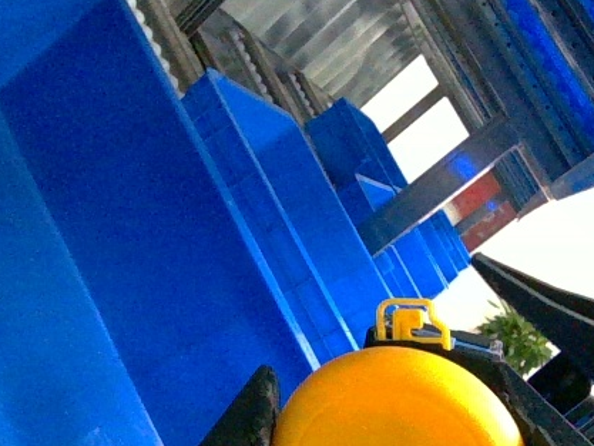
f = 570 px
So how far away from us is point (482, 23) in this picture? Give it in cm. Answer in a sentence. It's roughly 92.6 cm from the lens.
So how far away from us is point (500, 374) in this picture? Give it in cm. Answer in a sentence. It's roughly 9.4 cm from the lens.
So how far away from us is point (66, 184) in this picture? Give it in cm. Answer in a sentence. It's roughly 54.6 cm from the lens.
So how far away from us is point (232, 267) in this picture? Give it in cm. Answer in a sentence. It's roughly 50.0 cm from the lens.
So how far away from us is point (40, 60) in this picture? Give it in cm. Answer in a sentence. It's roughly 55.2 cm from the lens.
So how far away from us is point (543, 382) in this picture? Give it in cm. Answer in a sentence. It's roughly 24.7 cm from the lens.
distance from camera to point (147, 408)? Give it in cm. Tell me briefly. 51.2 cm from the camera.
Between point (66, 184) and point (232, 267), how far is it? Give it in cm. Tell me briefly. About 18.3 cm.
